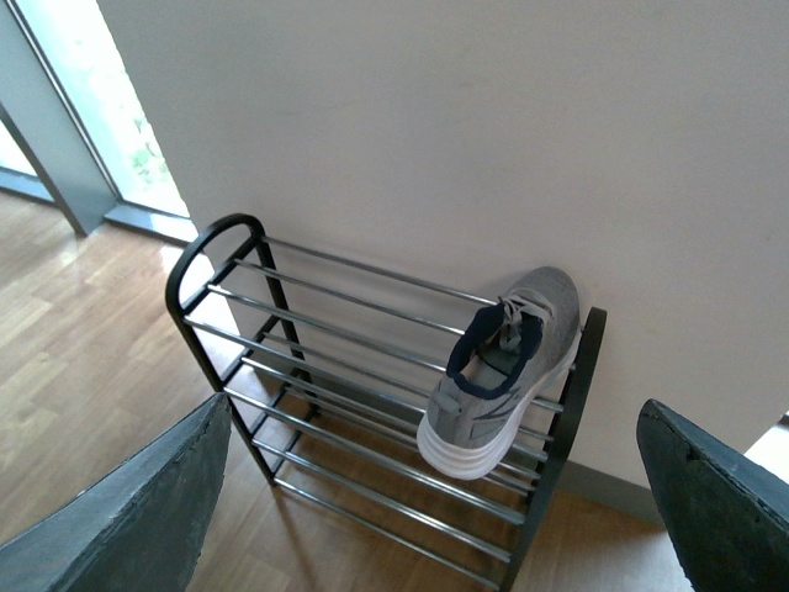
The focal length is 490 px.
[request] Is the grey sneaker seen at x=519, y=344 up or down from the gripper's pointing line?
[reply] down
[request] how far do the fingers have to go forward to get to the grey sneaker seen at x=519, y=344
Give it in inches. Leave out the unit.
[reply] 11.2
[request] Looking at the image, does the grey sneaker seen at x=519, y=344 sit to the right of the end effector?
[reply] Yes.
